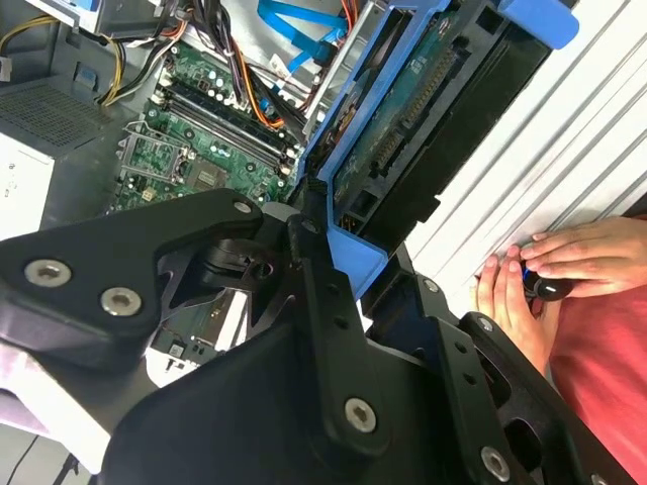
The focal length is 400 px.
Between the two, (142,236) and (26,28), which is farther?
(26,28)

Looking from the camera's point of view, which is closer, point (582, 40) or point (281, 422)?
point (281, 422)

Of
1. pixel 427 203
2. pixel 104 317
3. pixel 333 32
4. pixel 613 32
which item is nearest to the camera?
pixel 104 317

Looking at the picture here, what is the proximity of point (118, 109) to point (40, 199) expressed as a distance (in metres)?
0.146

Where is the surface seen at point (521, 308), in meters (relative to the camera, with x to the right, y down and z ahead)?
(0.245, 0.085, 0.491)

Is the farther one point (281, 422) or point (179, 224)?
point (179, 224)

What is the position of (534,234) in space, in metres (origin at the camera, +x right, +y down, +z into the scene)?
(0.264, -0.006, 0.495)

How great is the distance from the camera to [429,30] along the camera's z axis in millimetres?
124

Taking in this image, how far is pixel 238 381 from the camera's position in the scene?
0.230ft

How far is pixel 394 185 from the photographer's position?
0.122 metres

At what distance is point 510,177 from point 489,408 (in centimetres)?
44.1

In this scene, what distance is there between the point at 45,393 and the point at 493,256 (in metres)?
0.524

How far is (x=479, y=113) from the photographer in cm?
10.8

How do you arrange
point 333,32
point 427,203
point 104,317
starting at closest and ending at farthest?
1. point 104,317
2. point 427,203
3. point 333,32

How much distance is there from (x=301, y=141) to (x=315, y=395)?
0.324 meters

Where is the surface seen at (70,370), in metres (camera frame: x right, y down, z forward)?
(-0.041, 0.021, 0.065)

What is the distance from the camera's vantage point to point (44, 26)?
381mm

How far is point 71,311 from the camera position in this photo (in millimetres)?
63

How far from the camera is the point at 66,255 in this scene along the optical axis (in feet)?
0.233

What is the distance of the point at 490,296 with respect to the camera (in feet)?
1.699

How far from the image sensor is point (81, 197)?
1.306 ft

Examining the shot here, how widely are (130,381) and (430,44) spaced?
11.6 centimetres

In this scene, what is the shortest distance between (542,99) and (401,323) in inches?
16.04
